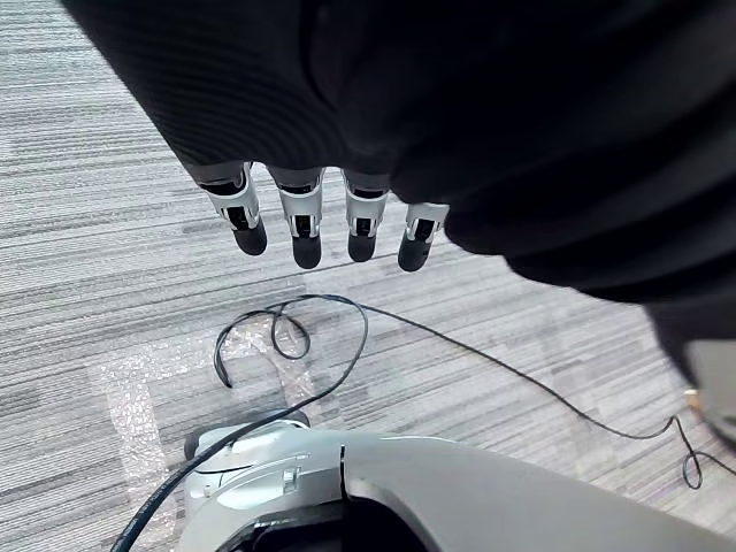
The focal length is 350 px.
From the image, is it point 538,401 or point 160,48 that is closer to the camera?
point 160,48

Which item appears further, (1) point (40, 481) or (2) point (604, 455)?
(2) point (604, 455)

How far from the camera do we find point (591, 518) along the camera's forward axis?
0.116 meters

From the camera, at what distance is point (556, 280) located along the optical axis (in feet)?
0.324

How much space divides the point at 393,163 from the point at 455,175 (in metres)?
0.015

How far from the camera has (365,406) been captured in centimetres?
66.1

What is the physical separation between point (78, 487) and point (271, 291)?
41.0 centimetres

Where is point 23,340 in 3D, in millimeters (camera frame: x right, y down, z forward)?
(-548, 84, 529)

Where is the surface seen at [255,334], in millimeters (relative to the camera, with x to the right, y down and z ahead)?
(-222, 85, 624)

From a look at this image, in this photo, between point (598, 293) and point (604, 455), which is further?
point (604, 455)

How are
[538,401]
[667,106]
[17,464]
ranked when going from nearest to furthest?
[667,106] → [17,464] → [538,401]

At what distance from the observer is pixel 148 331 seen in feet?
1.888

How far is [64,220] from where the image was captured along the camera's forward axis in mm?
561

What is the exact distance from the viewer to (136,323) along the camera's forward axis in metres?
0.572

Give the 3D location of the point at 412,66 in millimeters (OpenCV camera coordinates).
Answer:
(5, -34, 53)

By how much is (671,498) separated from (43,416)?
4.250ft

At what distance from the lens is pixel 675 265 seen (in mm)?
73

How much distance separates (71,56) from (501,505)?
35.04 inches

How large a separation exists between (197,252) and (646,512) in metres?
0.658

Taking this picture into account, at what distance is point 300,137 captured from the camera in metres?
0.086

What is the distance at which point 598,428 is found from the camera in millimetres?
808

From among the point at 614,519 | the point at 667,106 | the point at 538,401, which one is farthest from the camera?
the point at 538,401

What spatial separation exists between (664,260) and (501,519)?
75 millimetres
